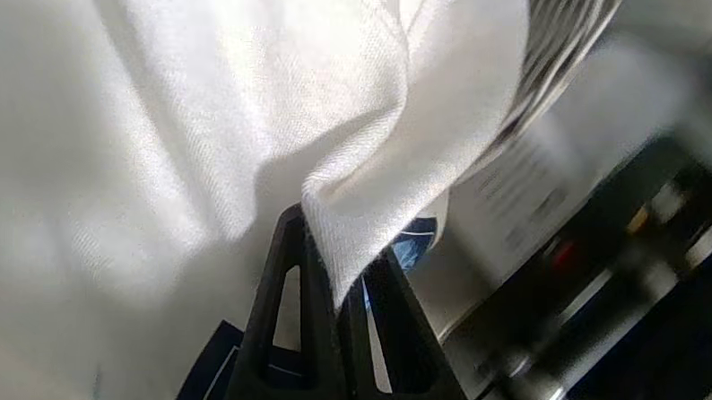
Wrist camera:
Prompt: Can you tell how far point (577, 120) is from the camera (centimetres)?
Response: 45.9cm

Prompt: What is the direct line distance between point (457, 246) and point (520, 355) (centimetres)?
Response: 12.4cm

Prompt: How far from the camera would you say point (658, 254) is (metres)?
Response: 0.604m

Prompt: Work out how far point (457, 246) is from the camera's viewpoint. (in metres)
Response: 0.451m

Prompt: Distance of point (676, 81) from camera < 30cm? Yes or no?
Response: no

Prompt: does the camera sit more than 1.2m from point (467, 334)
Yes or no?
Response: no

